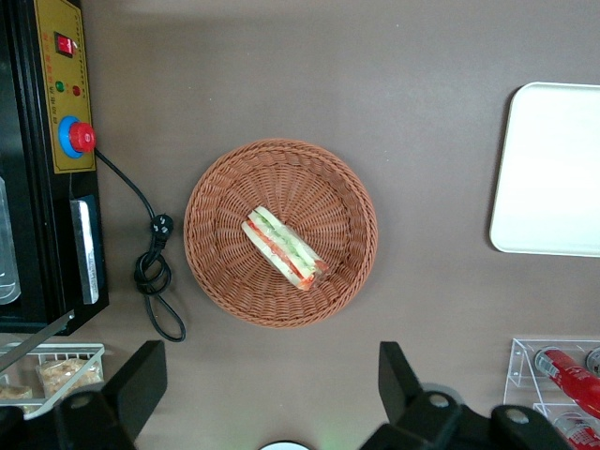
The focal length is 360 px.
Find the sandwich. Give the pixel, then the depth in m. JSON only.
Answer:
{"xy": [285, 248], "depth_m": 0.512}

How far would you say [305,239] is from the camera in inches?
23.22

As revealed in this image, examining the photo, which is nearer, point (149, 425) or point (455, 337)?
point (455, 337)

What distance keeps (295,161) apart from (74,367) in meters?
0.530

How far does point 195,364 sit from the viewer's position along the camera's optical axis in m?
0.662

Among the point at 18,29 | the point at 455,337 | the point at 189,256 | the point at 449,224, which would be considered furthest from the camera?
the point at 455,337

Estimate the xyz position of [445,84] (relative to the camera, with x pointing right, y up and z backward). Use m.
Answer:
(0.218, 0.221, -0.551)

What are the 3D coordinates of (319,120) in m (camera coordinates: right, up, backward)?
(0.026, 0.170, -0.566)

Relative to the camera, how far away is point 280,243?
0.518m

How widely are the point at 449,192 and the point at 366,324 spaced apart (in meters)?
0.265

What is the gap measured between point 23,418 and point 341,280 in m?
0.506

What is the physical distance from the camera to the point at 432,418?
9.6 cm

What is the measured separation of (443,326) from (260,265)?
0.339 meters

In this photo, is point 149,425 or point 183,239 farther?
point 149,425

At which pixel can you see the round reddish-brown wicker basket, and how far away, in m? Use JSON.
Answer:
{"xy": [216, 187], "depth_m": 0.558}

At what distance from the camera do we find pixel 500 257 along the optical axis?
0.608 metres

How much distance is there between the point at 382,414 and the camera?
0.678m

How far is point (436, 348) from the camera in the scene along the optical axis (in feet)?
2.120

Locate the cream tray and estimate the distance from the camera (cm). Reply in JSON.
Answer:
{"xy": [552, 170], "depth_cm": 57.3}

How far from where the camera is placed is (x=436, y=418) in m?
0.096
